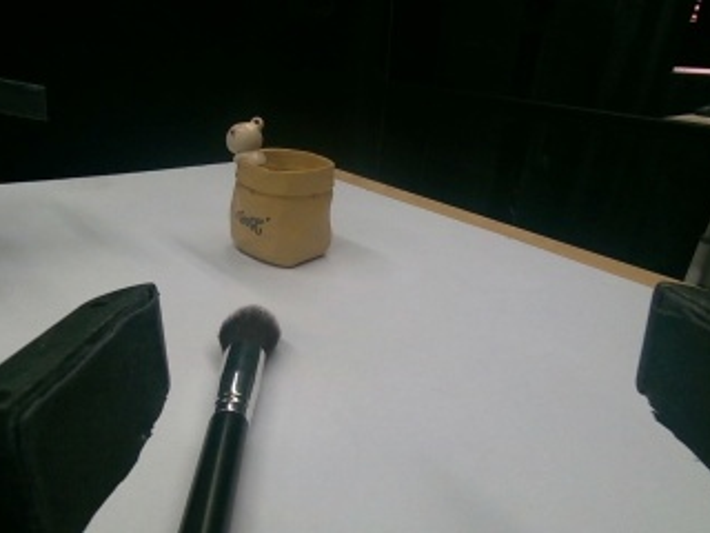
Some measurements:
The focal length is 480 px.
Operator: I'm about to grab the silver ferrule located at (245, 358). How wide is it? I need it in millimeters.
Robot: The silver ferrule located at (245, 358): about 16 mm.
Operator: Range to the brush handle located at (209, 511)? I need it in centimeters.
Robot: Approximately 16.1 cm.
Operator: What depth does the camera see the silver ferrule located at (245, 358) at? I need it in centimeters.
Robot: Close to 23.5 cm.
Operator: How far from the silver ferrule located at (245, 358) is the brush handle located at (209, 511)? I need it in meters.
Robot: It's about 0.083 m.
